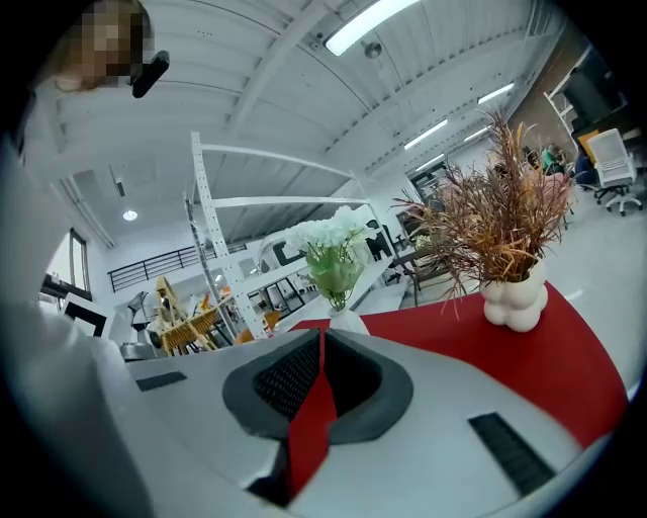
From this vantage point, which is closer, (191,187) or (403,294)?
(191,187)

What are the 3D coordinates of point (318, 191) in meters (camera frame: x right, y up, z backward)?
(-0.084, 0.874, -1.992)

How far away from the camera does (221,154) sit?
2.458 feet

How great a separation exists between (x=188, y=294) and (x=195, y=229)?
512.7cm

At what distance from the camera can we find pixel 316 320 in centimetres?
59.4

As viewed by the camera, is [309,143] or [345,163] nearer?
[309,143]

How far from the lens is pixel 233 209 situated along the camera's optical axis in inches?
28.91

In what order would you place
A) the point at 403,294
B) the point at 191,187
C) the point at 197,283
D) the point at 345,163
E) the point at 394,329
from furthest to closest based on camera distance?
the point at 197,283 > the point at 345,163 > the point at 403,294 > the point at 191,187 > the point at 394,329

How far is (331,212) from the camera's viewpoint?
64.40 inches

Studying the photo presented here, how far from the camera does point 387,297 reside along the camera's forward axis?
5.920 ft

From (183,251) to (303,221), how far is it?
5590 mm

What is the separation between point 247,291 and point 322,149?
9.672 ft

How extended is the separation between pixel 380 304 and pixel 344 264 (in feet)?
5.744

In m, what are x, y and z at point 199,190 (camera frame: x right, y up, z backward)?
(-0.582, 0.302, -0.559)

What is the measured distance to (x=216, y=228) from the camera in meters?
0.570

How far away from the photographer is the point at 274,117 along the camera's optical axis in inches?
58.89

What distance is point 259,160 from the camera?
0.973 metres
